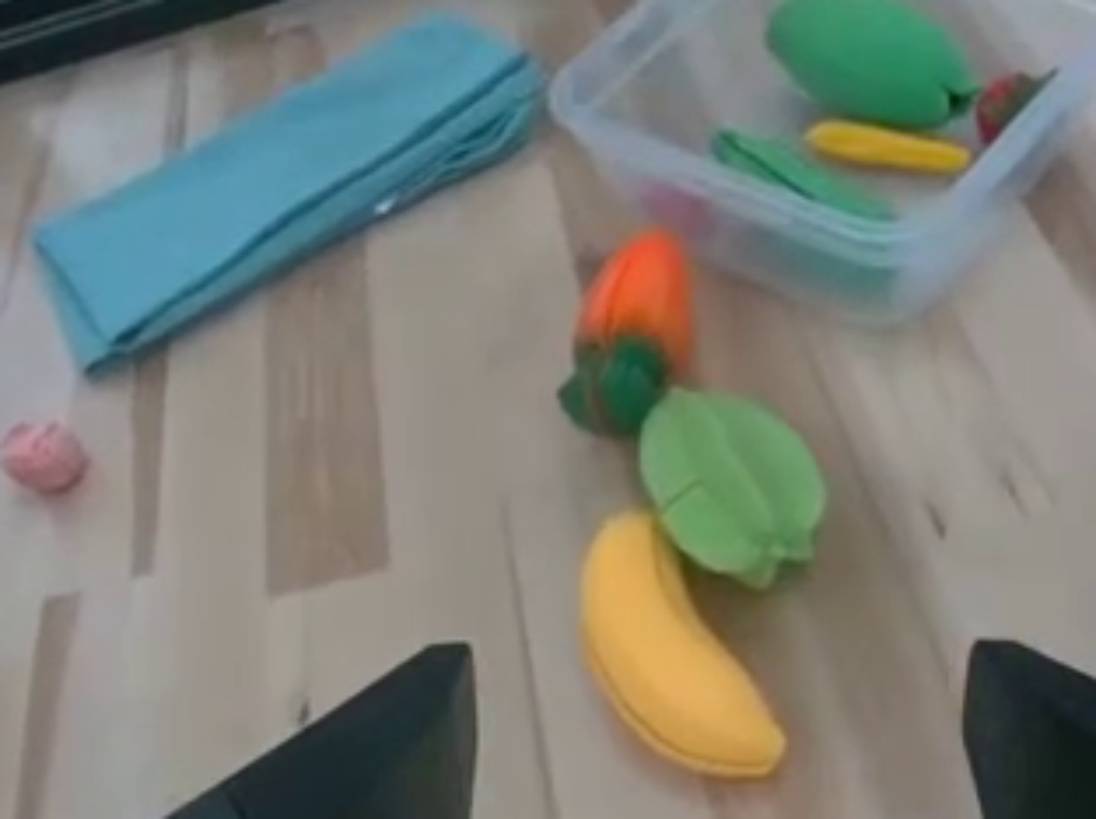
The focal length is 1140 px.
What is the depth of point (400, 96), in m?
0.536
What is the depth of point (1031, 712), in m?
0.091
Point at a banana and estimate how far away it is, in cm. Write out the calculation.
Location: (688, 698)
Edges: (593, 545), (732, 776)
Span in the image = sqrt((732 - 593)^2 + (776 - 545)^2) = 270 px
True span ≈ 8.1 cm
Depth = focal length * true span / span in the image = 1140 * 8.1 / 270 = 34.2 cm
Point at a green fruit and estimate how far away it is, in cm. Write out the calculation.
Location: (873, 61)
Edges: (834, 114), (908, 3)
Span in the image = sqrt((908 - 834)^2 + (114 - 3)^2) = 133 px
True span ≈ 5.1 cm
Depth = focal length * true span / span in the image = 1140 * 5.1 / 133 = 43.7 cm
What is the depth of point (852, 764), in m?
0.328
